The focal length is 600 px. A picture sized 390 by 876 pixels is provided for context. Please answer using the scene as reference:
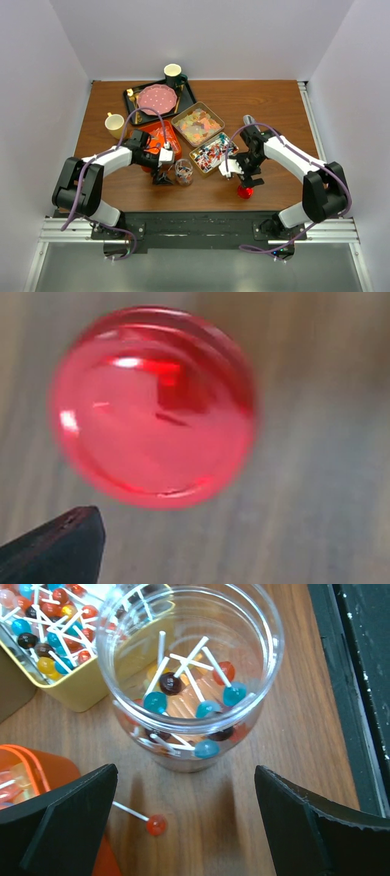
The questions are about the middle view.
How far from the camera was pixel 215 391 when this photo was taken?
179mm

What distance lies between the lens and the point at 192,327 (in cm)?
18.1

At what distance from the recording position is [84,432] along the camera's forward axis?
0.627 feet

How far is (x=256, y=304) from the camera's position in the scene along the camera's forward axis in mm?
177

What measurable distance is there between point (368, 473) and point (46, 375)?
109 millimetres

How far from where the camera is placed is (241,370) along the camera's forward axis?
18.4 centimetres

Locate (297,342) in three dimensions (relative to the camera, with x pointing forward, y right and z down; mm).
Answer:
(180, 31, -29)

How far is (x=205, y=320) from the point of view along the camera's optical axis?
18.2 cm

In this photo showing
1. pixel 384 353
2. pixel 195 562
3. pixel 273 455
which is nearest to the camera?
pixel 384 353

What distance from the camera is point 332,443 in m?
0.192

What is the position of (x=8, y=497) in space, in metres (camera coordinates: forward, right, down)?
(0.224, -0.066, 0.022)

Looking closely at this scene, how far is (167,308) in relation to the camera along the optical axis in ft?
0.600

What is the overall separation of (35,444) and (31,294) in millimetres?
52

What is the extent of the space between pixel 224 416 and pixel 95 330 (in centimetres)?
4.6

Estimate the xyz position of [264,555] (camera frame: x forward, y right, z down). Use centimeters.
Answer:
(21.6, 2.5, 4.3)

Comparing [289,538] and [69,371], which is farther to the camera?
[289,538]

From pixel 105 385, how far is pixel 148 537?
0.065 meters

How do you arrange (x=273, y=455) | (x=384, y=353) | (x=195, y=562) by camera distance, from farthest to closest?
(x=195, y=562)
(x=273, y=455)
(x=384, y=353)

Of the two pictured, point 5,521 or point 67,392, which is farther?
point 5,521

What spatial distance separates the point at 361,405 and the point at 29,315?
0.106 metres

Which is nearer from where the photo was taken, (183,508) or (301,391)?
(301,391)

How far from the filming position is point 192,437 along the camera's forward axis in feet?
0.607
